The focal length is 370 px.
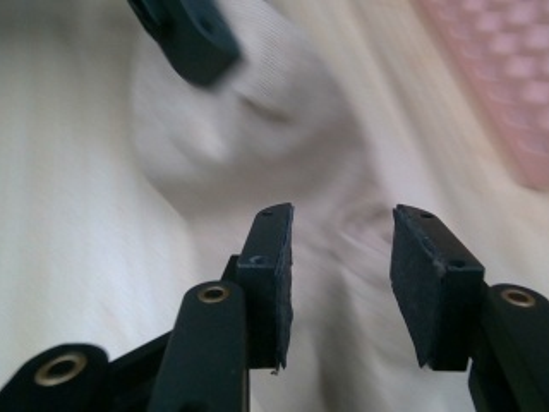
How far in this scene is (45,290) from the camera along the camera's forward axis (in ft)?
0.51

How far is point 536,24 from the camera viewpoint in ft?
0.46

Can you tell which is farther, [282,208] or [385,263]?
[385,263]

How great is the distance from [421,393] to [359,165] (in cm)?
10.0

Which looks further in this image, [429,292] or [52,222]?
[52,222]

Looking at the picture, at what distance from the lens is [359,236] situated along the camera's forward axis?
16.1cm

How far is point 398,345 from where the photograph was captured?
139 mm

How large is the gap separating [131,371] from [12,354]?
0.361ft

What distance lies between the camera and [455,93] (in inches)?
7.74

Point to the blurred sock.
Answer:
[235, 129]

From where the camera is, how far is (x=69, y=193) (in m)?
0.17

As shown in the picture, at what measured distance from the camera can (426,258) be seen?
0.252 feet

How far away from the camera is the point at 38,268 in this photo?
159mm

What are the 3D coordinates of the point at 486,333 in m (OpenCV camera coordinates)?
(0.038, 0.023, 0.064)

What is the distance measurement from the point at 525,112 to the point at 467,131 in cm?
3.2

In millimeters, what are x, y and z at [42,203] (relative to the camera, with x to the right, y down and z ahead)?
(-102, -1, 173)

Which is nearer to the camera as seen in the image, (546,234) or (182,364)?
(182,364)
